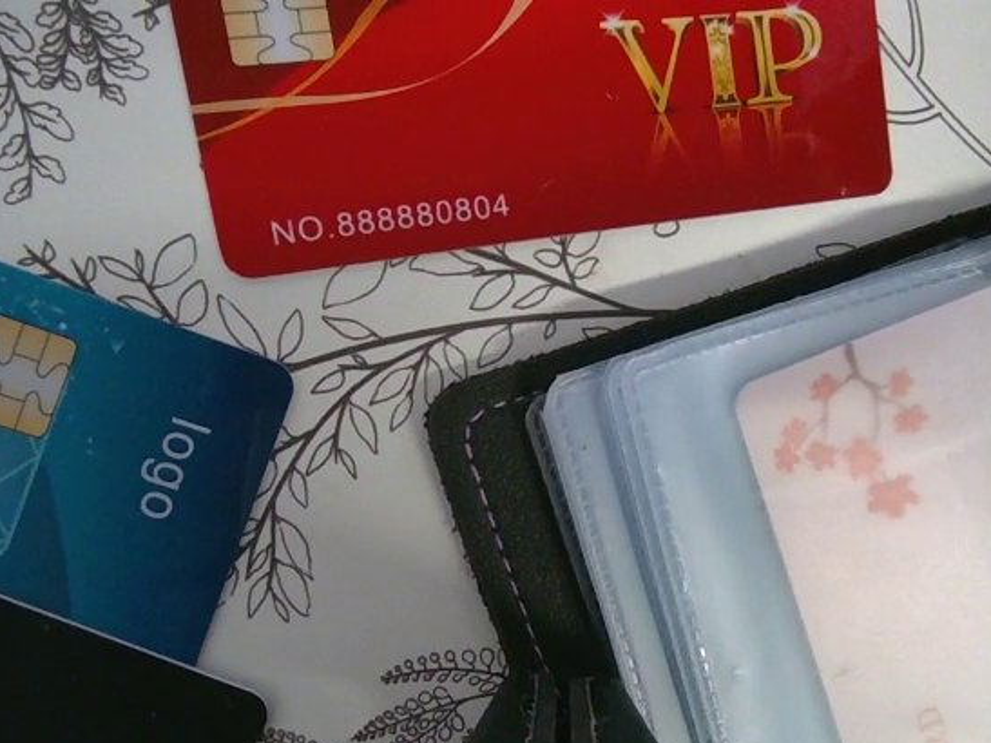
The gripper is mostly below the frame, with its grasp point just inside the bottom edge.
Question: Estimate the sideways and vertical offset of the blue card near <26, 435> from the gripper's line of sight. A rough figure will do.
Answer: 6 cm left, then 4 cm up

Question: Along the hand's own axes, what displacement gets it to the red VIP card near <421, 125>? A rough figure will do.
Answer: 2 cm left, then 7 cm up, then 2 cm forward

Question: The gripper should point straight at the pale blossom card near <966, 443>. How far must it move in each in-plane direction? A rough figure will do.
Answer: 5 cm right, then 3 cm up

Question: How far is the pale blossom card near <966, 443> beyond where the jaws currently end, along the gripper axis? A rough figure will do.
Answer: 2 cm

